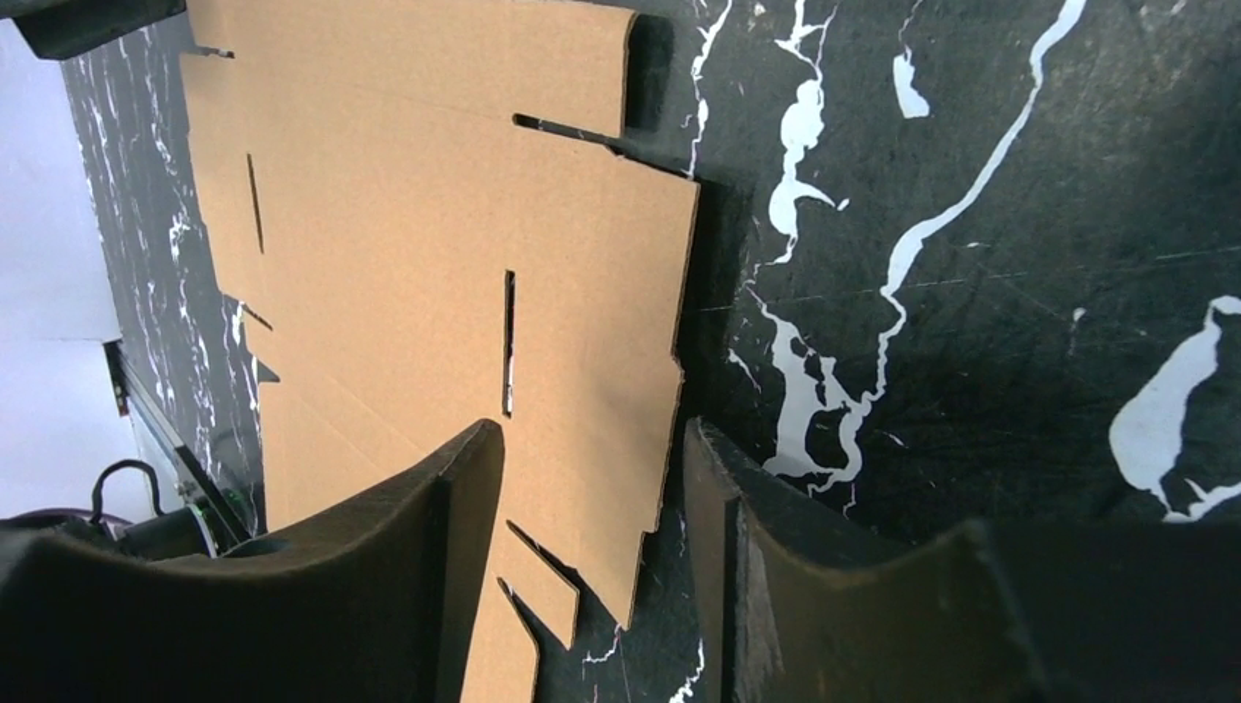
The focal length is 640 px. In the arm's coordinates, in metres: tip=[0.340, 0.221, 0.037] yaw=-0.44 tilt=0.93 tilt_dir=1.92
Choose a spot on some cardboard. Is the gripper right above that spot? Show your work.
Cardboard: at (403, 213)
Spot straight below the gripper: (637, 413)
Offset right in the picture: about -0.107 m
Offset up in the picture: about 0.046 m
Picture right, in the arm's axes = (cos(yaw), sin(yaw)) = (cos(-0.44), sin(-0.44)) = (0.905, -0.426)
Picture up, in the arm's axes = (-sin(yaw), cos(yaw)) = (0.426, 0.905)
Move = offset right * picture right + offset up * picture up = -0.107 * (0.905, -0.426) + 0.046 * (0.426, 0.905) = (-0.077, 0.087) m
Target = tip + move = (0.340, 0.221) + (-0.077, 0.087) = (0.263, 0.308) m
Length of the move = sqrt((-0.077)^2 + 0.087^2) = 0.116 m
Lined up (within 0.02 m)? 0.116 >= 0.02, so no
